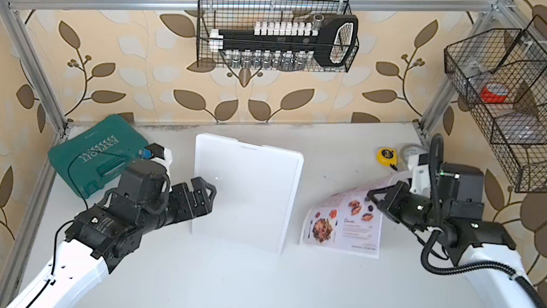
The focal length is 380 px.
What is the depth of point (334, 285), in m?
0.86
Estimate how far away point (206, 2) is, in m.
0.92
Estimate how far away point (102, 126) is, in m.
1.18
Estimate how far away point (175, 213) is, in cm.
66.0
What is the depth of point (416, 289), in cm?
87.5
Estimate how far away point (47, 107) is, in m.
1.19
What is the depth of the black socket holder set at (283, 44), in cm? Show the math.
Real size: about 10.4 cm
Endpoints: (283, 21), (283, 67)
Size in the image = 67 - 21 = 46 px
Depth = focal length * real size / size in the image = 380 * 10.4 / 46 = 85.9 cm
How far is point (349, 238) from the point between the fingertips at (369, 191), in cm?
10.8
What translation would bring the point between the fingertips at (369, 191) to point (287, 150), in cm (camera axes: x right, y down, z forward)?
-18.4, -8.6, -4.6
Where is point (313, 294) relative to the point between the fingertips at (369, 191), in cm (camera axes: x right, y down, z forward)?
-10.1, 24.6, 7.8
